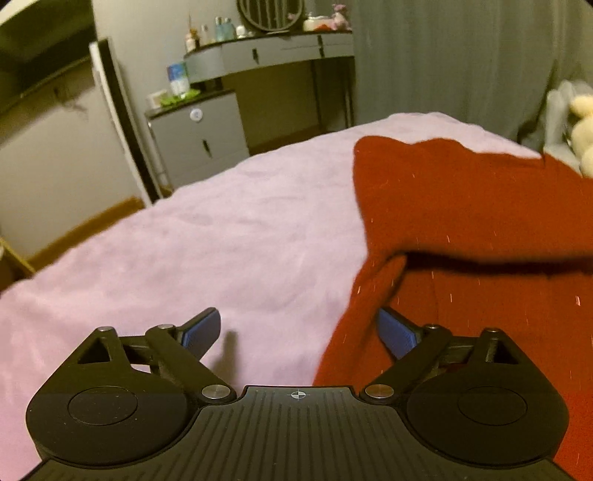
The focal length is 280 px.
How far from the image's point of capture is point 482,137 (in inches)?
15.27

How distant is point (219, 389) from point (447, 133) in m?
0.498

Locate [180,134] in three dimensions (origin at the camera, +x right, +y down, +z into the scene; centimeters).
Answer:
(-50.8, -47.8, 106.2)

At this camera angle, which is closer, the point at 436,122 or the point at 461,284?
the point at 461,284

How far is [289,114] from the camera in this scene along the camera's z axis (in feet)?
5.649

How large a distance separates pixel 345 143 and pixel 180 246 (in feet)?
0.940

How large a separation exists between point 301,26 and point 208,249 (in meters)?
1.790

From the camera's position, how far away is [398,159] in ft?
0.956

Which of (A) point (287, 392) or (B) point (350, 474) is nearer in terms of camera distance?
(B) point (350, 474)

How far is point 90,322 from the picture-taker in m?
0.179

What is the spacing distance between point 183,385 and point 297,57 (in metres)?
1.470

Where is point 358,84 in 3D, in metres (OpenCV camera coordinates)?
(0.360, -0.942, 1.420)

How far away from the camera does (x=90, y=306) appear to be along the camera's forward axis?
19.9 cm

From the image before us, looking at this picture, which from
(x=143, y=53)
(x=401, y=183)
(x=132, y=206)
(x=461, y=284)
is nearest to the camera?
(x=461, y=284)

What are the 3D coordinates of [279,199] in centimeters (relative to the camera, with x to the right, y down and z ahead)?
(-1.9, -4.7, 29.5)

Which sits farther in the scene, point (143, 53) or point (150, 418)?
point (143, 53)

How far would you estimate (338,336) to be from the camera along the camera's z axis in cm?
14.1

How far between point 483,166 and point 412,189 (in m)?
0.126

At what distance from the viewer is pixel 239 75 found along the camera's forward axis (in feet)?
4.494

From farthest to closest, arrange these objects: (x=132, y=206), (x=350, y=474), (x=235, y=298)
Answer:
(x=132, y=206) → (x=235, y=298) → (x=350, y=474)

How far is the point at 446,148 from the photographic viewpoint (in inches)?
11.90

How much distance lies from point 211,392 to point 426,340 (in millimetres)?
72

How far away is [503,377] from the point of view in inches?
2.11
